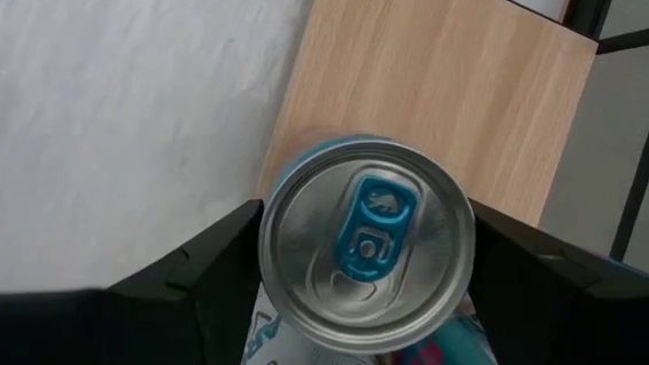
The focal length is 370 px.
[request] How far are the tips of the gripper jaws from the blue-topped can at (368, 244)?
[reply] The fingertips are 20 mm from the blue-topped can at (368, 244).
